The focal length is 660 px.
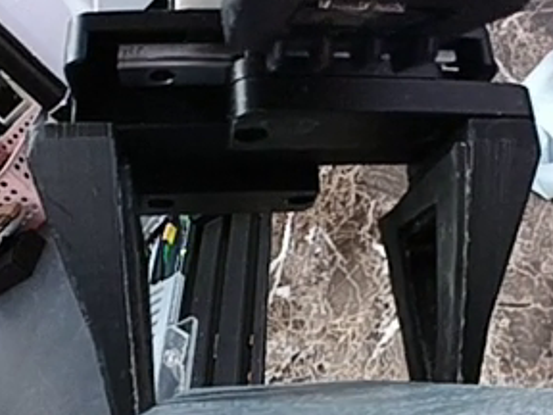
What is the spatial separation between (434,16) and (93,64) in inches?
3.41

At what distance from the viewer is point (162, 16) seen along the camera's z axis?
140 millimetres

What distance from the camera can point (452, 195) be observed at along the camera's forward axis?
0.146 metres

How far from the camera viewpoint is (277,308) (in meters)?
0.386

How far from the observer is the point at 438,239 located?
0.505 ft

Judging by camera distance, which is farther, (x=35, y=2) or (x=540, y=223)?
(x=35, y=2)

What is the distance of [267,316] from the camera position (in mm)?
388

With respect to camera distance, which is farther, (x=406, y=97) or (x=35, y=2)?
(x=35, y=2)

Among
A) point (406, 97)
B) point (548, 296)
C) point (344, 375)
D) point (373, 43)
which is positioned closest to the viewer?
point (373, 43)

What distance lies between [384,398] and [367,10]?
5.4 centimetres

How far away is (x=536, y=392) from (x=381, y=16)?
5.2cm

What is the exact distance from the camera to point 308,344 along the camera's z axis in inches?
13.74

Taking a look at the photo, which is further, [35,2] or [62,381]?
[35,2]

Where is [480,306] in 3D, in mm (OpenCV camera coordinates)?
(46, 22, 142)

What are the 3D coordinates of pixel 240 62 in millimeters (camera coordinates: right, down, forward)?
(-8, -31, 141)

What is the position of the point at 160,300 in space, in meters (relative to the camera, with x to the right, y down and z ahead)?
(-0.086, 0.068, 0.478)

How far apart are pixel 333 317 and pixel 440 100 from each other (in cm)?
22.5

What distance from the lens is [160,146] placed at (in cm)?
16.2

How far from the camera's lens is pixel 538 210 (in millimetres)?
301

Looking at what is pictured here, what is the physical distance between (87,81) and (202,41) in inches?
1.07

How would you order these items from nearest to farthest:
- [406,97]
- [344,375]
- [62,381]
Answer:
[406,97], [344,375], [62,381]

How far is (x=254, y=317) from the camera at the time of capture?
39.5cm

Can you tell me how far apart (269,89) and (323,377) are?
8.66 inches
